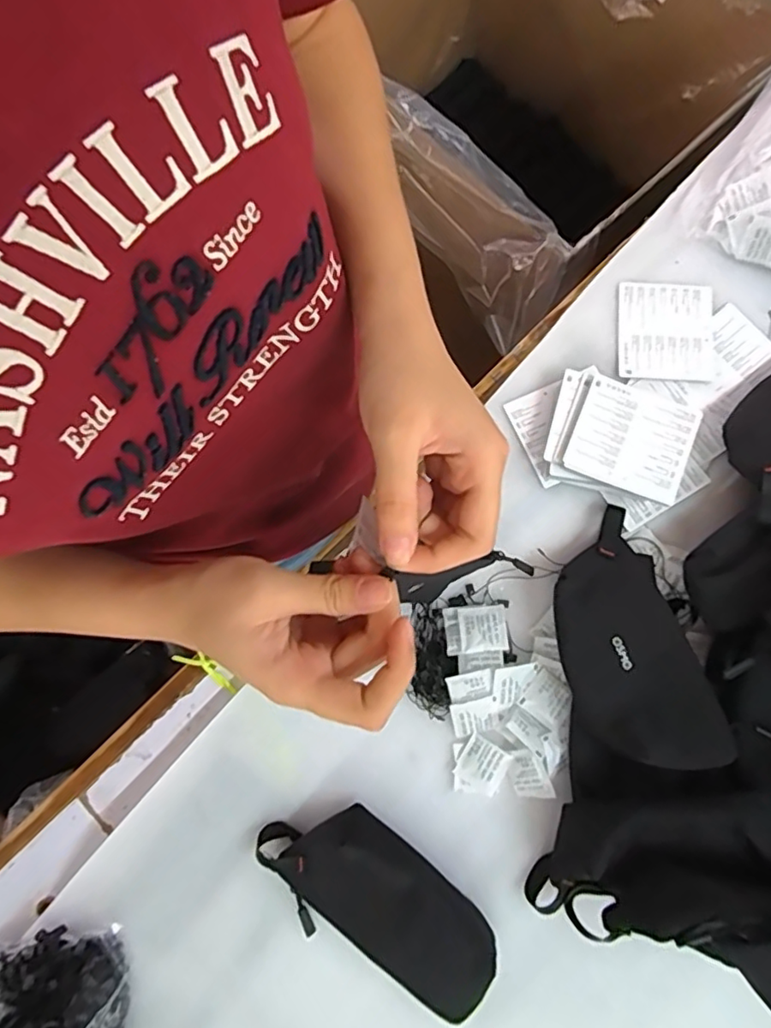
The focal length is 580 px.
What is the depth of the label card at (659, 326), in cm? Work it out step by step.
Opposite edges: (667, 283), (667, 380)
True size: about 9.5 cm
Size in pixels = 380 - 283 = 97 px
Depth = focal length * true size / size in pixels = 580 * 9.5 / 97 = 56.8 cm
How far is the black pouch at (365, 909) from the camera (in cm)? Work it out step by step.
Opposite edges: (265, 826), (482, 1000)
True size: about 22.5 cm
Size in pixels = sqrt((482 - 265)^2 + (1000 - 826)^2) = 278 px
Depth = focal length * true size / size in pixels = 580 * 22.5 / 278 = 46.9 cm
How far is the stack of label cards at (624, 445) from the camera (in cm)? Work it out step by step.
Opposite edges: (554, 414), (689, 458)
True size: about 13.1 cm
Size in pixels = sqrt((689 - 554)^2 + (458 - 414)^2) = 142 px
Depth = focal length * true size / size in pixels = 580 * 13.1 / 142 = 53.5 cm
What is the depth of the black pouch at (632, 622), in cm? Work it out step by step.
Opposite edges: (607, 507), (730, 764)
True size: about 23.8 cm
Size in pixels = sqrt((730 - 607)^2 + (764 - 507)^2) = 285 px
Depth = focal length * true size / size in pixels = 580 * 23.8 / 285 = 48.4 cm
